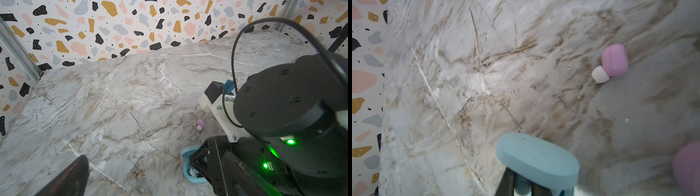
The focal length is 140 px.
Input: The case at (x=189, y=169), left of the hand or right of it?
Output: Right, no doubt.
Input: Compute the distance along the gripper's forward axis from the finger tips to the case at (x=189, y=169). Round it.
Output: About 0.11 m.
